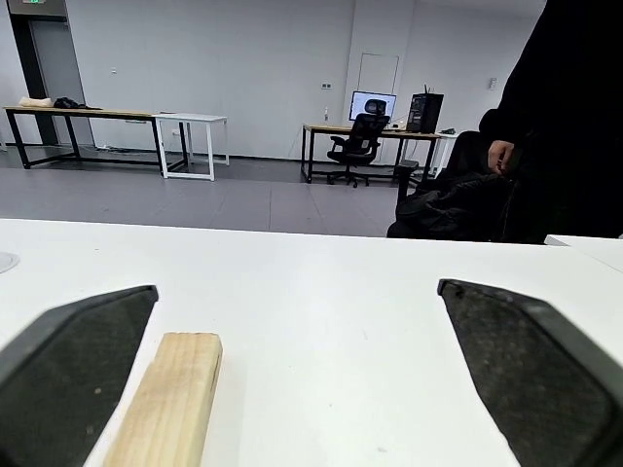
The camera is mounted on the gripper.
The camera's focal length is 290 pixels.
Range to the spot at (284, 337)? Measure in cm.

23.4 cm

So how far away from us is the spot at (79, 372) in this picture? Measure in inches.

2.5 in

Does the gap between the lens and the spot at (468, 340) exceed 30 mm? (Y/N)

Y

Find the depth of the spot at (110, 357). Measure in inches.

2.9 in

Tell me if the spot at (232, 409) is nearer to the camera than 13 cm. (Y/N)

N

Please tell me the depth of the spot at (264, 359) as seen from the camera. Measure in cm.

21.3 cm

